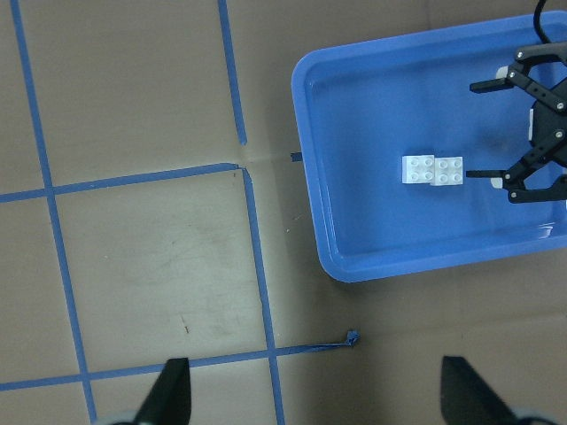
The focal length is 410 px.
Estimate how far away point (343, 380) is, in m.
0.52
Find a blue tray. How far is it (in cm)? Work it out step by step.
Position in the image: (376, 102)
Edge pixels: (410, 35), (448, 266)
Size in the image = √((448 - 410)² + (266 - 35)²) = 234 px
Real size ≈ 26.4 cm
Depth = focal length · real size / size in the image = 410 · 26.4 / 234 = 46.3 cm
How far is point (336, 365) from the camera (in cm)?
52.2
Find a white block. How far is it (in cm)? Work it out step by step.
Position in the image: (418, 168)
Edge pixels: (402, 169), (433, 169)
Size in the image = 433 - 402 = 31 px
Real size ≈ 3.5 cm
Depth = focal length · real size / size in the image = 410 · 3.5 / 31 = 46.3 cm
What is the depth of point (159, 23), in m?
0.48
